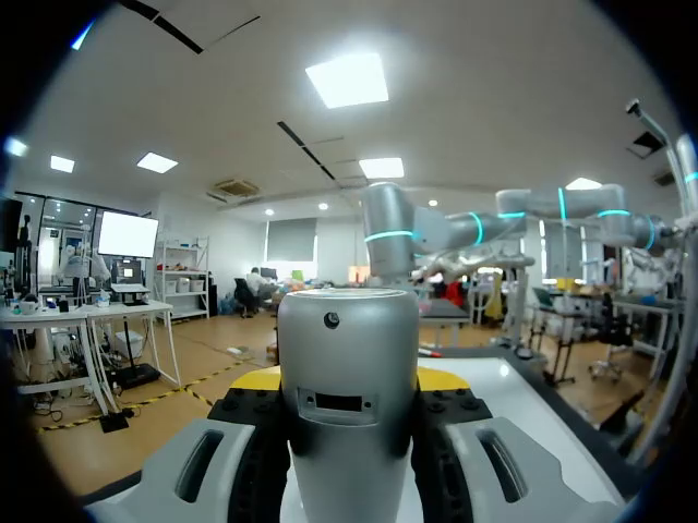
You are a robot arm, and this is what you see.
Report the depth value at the surface at (281, 230).
5.35 m.
Would the surface at (405, 309) be farther from the viewpoint than the surface at (478, 333)? Answer yes or no.
No.
Can you see whether the surface at (230, 124) or the surface at (202, 353) is farther from the camera?
The surface at (202, 353).
Estimate how far from the lens the surface at (267, 124) is.
2.07 m.
Judging from the image, how far is the surface at (478, 333) from the surface at (405, 309)?
4.07 m.
Would the surface at (196, 147) be more than 3.5 m from the camera in this shot? Answer yes or no.
No.
